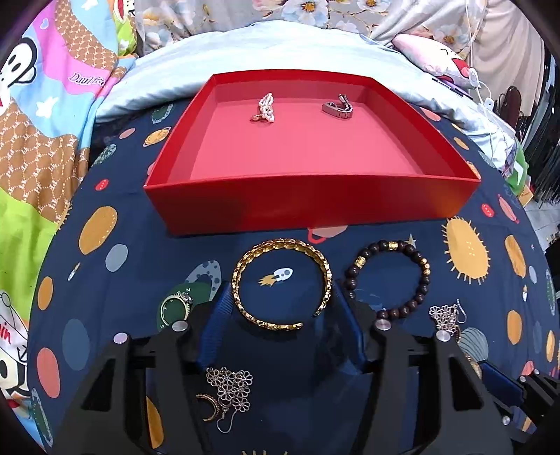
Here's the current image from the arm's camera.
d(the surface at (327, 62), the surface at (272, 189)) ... 405 millimetres
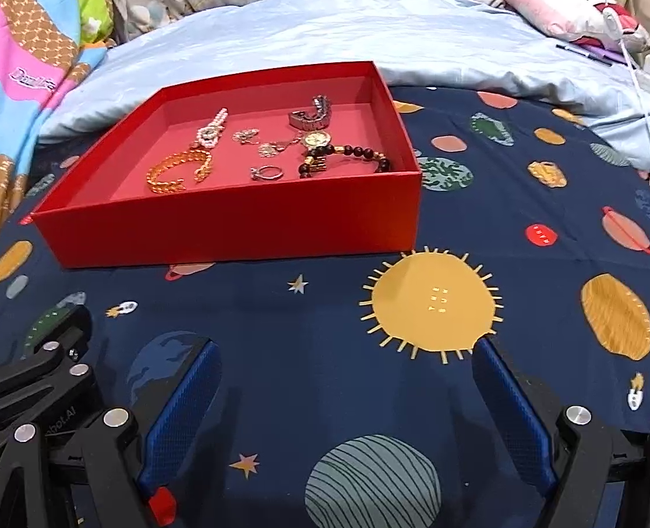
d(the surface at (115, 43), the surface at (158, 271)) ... 1009 millimetres
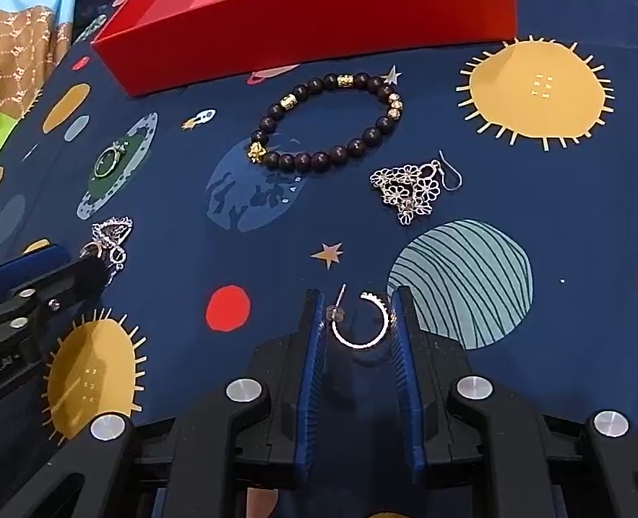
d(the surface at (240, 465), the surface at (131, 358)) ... 127 millimetres
